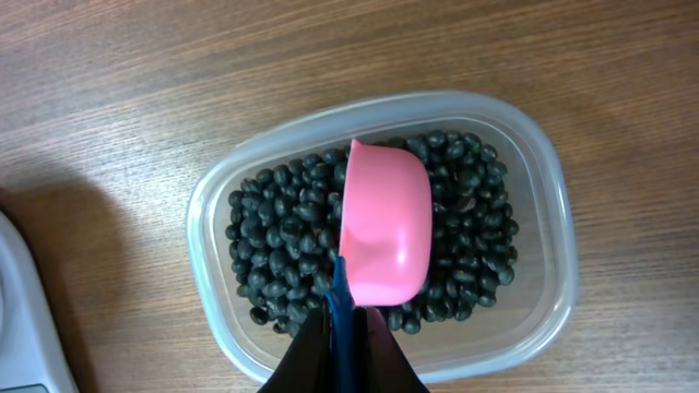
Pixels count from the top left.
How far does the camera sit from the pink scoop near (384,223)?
About 133 mm from the camera.

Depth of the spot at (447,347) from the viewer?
Its depth is about 157 mm.

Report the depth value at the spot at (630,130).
The depth is 191 mm.

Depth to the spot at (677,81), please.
Roughly 185 mm.

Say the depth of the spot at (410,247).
The depth is 136 mm.

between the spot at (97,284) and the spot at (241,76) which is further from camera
The spot at (97,284), I'd say.

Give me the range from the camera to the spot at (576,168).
Estimated at 198 mm.

